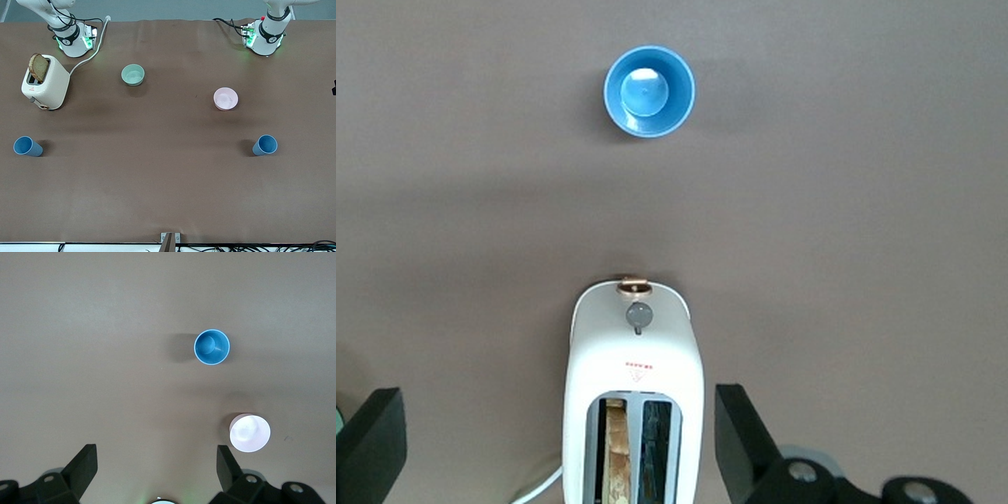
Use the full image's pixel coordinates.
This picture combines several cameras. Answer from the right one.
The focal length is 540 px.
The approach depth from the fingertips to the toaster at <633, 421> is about 0.333 m.
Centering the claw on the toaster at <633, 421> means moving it 0.050 m to the right and 0.192 m down.
